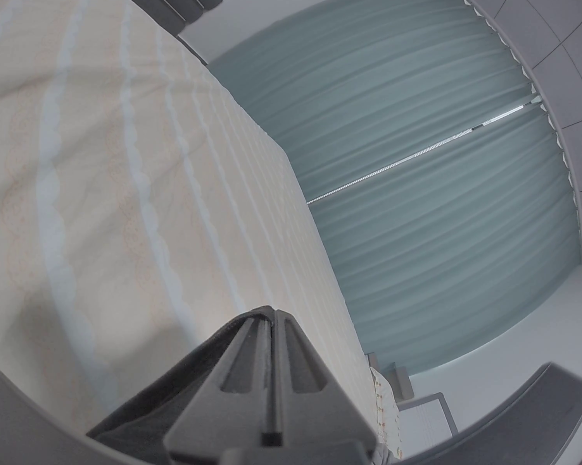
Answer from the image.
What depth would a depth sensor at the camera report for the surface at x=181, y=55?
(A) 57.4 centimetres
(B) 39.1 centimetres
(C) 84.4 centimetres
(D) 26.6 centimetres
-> (D)
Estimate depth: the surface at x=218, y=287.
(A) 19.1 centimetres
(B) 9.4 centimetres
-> (A)
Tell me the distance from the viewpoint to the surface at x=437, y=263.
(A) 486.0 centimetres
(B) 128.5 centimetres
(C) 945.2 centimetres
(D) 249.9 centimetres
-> (B)
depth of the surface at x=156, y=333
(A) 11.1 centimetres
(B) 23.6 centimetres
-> (A)
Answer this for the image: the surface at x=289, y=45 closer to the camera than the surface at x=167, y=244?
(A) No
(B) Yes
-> (A)
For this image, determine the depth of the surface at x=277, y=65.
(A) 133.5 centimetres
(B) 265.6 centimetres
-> (A)
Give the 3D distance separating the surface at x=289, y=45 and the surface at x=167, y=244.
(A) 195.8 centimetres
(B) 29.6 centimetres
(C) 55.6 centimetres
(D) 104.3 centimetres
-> (A)
